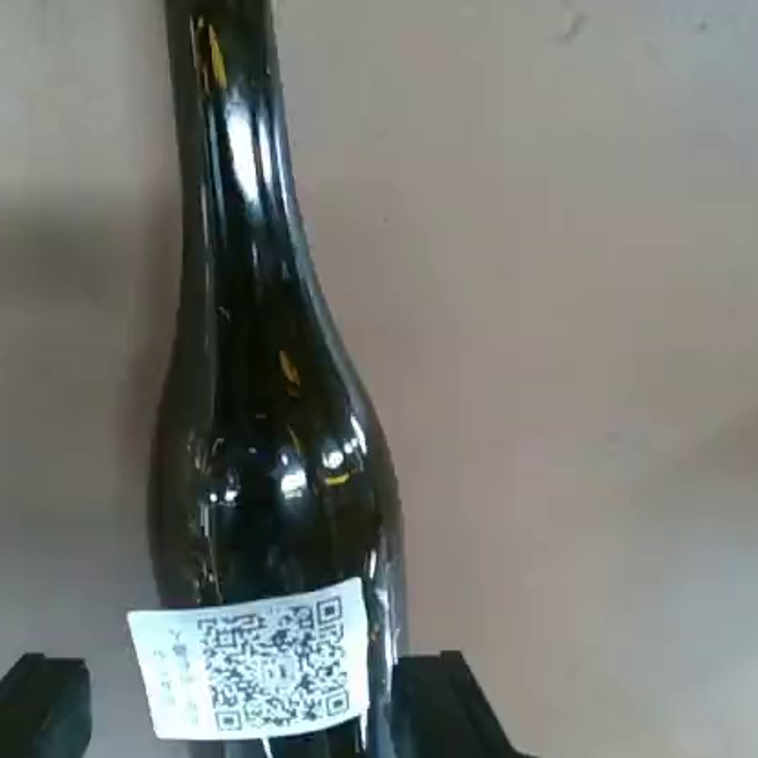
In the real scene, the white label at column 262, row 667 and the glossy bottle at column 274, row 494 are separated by 52 mm, point to point.
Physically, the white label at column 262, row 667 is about 69 mm in length.
